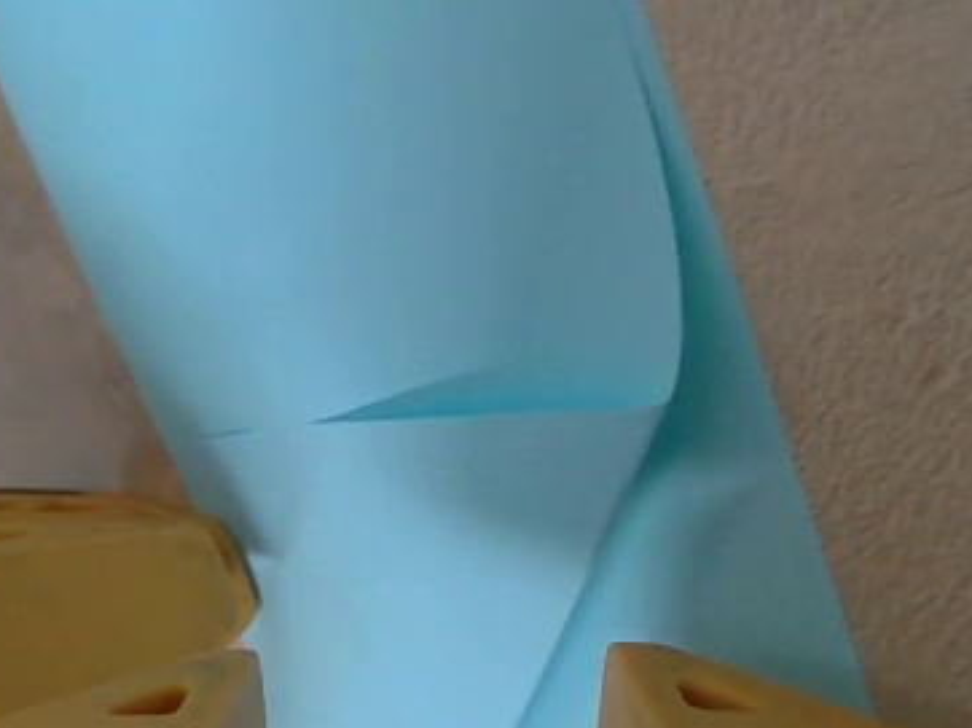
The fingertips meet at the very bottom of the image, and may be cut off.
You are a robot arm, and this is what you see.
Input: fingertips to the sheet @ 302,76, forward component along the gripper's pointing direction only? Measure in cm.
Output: 3.8 cm.
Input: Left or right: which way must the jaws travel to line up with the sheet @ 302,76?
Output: Left.
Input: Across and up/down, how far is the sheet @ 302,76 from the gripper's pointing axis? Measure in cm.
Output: Left by 1.4 cm, then up by 4.6 cm.
